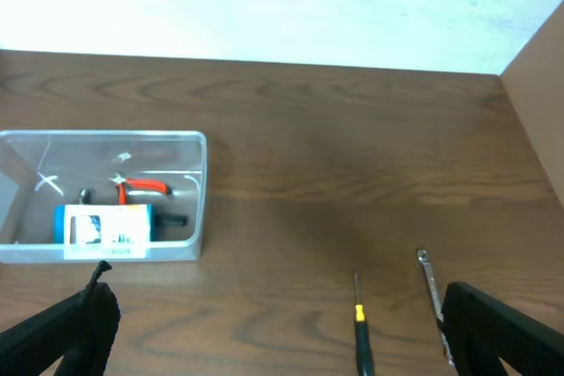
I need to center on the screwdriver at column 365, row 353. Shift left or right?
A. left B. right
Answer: B
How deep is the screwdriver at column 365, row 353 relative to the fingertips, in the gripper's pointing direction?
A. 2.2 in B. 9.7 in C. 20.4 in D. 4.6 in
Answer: B
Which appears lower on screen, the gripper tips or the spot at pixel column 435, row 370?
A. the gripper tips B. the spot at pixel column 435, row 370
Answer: B
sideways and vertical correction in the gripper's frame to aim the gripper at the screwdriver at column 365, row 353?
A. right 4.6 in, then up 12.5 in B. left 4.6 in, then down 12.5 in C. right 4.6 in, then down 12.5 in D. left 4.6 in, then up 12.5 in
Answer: C
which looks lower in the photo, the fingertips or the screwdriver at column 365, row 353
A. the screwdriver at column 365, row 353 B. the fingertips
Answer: A
